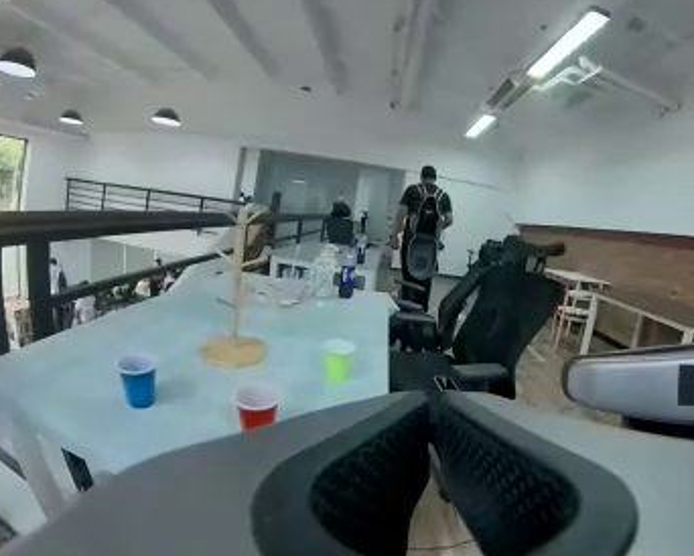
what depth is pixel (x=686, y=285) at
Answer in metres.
1.87
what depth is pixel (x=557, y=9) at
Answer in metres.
1.88
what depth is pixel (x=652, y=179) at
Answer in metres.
2.23
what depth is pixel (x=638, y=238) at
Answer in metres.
2.56
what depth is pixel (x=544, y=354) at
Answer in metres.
2.89
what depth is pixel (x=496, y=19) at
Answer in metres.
2.42
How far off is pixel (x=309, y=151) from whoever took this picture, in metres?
5.95
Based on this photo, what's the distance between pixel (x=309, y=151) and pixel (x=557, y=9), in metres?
4.92
